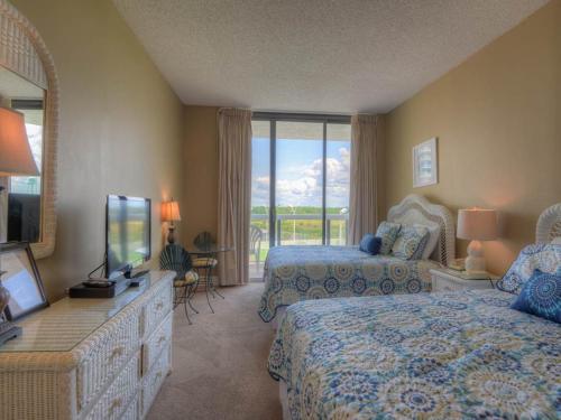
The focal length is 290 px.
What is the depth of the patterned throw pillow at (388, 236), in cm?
336.9
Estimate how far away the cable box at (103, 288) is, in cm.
150.5
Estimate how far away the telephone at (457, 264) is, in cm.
268.0
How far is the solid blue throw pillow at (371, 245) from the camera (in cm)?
328.5
